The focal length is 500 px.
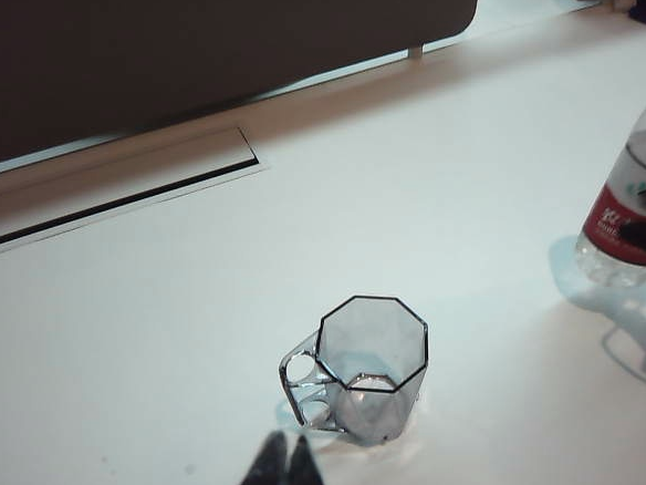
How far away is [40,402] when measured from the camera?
450 millimetres

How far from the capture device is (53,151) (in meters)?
0.707

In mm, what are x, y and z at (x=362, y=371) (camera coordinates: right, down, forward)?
(34, 113, 437)

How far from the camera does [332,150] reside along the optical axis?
26.45 inches

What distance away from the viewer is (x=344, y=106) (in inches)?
29.12

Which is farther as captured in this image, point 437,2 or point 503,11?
point 503,11

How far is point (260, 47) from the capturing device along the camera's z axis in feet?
2.244

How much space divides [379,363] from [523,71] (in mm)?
566

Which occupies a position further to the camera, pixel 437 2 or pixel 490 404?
pixel 437 2

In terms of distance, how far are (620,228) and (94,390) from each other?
1.519 ft

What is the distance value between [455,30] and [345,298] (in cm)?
52.8

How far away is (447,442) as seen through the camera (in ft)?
1.308

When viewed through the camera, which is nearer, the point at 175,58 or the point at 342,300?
the point at 342,300

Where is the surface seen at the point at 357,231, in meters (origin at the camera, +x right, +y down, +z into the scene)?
(0.039, -0.012, 0.566)

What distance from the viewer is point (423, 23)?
2.514 feet

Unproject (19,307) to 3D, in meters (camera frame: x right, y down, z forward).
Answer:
(-0.310, 0.066, 0.525)

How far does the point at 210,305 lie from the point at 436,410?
241mm

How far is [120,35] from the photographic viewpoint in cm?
60.2

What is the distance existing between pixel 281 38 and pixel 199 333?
41.9 centimetres

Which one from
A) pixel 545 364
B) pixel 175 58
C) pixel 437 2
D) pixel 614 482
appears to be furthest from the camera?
pixel 437 2

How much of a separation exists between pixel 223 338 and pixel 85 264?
0.640 ft

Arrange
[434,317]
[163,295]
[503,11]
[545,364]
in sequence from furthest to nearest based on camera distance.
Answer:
1. [503,11]
2. [163,295]
3. [434,317]
4. [545,364]

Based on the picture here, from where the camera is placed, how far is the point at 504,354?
0.448 m
